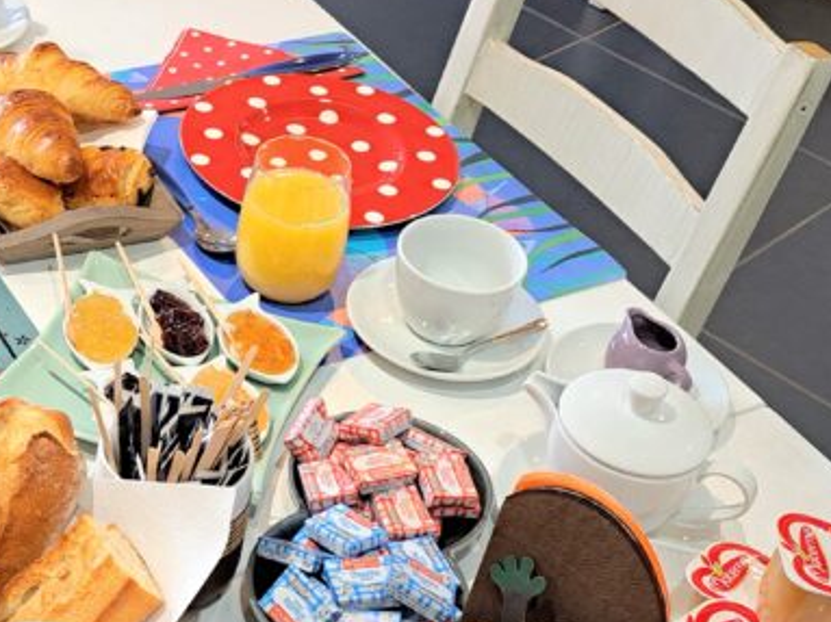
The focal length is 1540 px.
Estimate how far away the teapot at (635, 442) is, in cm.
91.1
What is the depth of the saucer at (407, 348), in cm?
105.0
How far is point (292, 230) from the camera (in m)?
1.010
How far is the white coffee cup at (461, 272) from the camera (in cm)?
103.0
